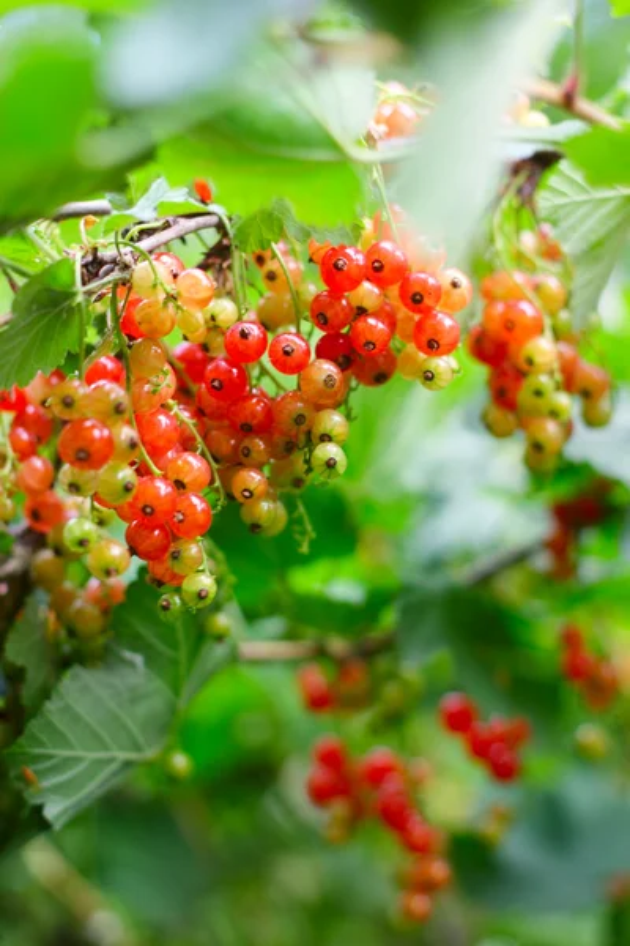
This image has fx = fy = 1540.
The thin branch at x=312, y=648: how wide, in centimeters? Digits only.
0.5

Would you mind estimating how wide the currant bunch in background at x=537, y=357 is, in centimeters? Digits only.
2.6

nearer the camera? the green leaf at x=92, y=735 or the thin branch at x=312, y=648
green leaf

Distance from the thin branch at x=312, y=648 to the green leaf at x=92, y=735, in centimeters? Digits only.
10.9

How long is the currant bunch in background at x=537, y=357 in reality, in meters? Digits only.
0.049

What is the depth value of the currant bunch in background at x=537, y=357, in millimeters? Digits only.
305

